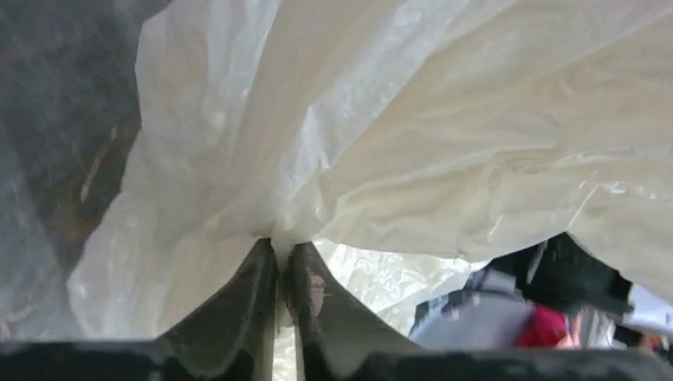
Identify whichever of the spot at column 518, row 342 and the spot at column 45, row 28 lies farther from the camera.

the spot at column 518, row 342

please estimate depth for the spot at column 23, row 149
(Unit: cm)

18.2 cm

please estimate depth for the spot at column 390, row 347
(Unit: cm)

7.6 cm

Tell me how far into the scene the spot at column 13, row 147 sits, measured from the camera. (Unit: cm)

17.9 cm

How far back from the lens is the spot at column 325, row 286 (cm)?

10.6 cm

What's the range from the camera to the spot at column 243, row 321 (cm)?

8.7 cm

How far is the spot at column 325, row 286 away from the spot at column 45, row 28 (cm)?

15.0 cm

